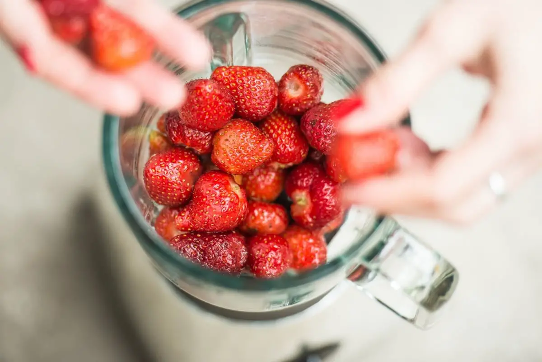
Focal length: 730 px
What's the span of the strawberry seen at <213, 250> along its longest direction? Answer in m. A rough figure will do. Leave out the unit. 0.03
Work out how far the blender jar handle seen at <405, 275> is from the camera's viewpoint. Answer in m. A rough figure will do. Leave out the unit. 0.31
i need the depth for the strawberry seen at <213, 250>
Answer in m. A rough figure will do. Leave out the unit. 0.31
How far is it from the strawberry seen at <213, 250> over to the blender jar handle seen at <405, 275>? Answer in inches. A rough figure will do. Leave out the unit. 3
